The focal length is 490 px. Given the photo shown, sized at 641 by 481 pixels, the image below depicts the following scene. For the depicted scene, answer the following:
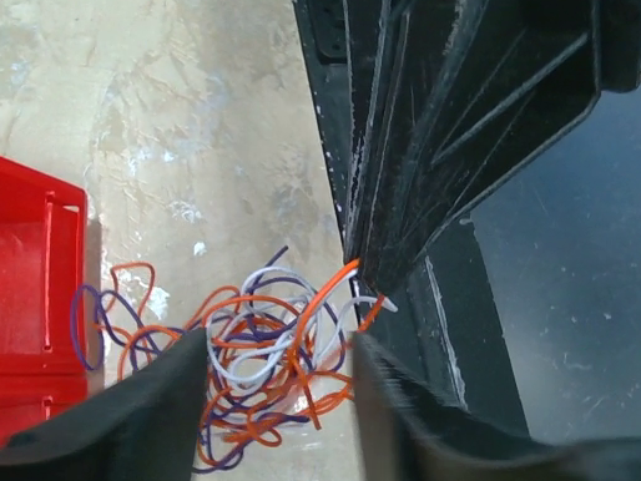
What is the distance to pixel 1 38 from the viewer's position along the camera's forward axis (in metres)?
0.370

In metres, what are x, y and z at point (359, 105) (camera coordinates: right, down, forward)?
(0.010, -0.034, 0.123)

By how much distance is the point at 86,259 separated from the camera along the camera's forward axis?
1.076ft

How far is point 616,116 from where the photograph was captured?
48.4 cm

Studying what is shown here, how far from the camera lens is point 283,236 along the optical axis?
369 mm

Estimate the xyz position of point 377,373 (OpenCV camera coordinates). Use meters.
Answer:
(0.013, 0.030, 0.107)

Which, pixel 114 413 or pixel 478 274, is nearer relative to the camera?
pixel 114 413

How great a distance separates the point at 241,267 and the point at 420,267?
0.451ft

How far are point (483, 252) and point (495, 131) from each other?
0.916 feet

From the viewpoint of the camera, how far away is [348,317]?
1.173 feet

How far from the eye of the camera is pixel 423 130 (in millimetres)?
114

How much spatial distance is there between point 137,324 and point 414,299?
7.90 inches

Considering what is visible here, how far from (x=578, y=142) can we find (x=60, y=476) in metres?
0.501

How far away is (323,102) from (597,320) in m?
0.289

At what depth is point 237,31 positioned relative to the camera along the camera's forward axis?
42.5 centimetres

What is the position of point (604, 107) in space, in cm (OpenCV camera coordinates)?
(27.5, -12.9, 48.4)

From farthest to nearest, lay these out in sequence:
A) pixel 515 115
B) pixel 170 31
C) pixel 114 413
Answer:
pixel 170 31, pixel 515 115, pixel 114 413

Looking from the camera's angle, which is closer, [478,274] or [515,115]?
[515,115]

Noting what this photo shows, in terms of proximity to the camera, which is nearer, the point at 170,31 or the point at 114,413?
the point at 114,413

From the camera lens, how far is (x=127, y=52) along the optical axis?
392 millimetres

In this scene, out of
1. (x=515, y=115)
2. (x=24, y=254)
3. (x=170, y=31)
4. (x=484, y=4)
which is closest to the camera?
(x=484, y=4)

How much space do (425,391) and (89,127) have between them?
1.143 ft

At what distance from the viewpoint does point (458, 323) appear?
1.210 feet
